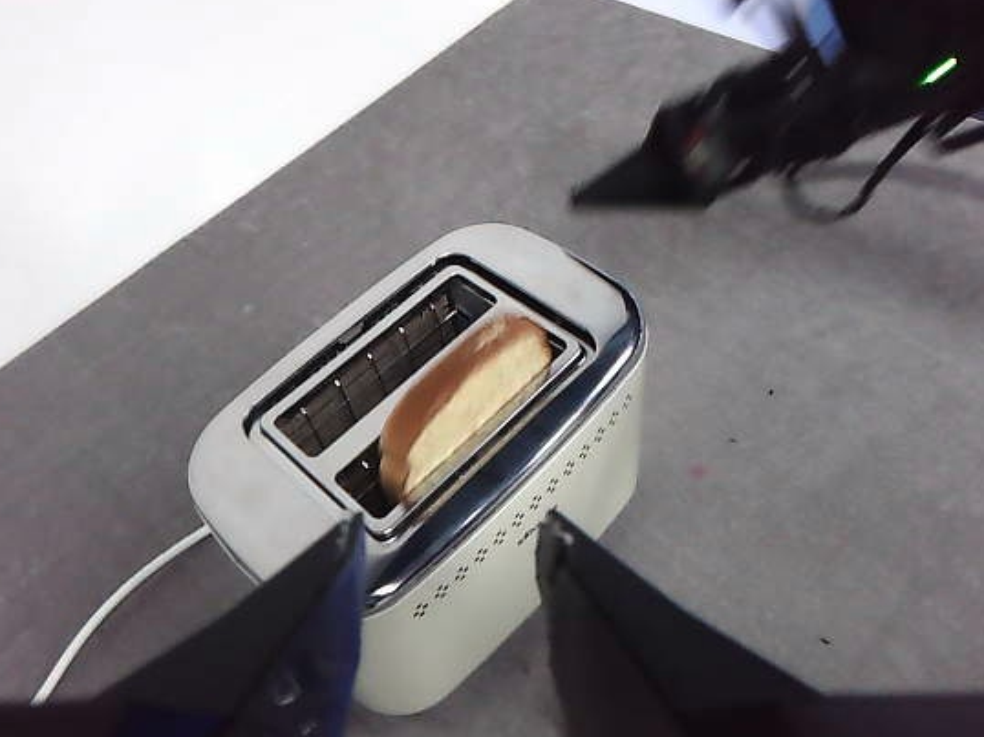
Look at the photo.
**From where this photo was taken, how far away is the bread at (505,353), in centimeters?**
About 42.0 centimeters.

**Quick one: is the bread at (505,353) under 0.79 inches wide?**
Nope.

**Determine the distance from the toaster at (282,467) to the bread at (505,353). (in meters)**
About 0.129 meters.

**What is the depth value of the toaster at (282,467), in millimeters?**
About 427 millimeters.

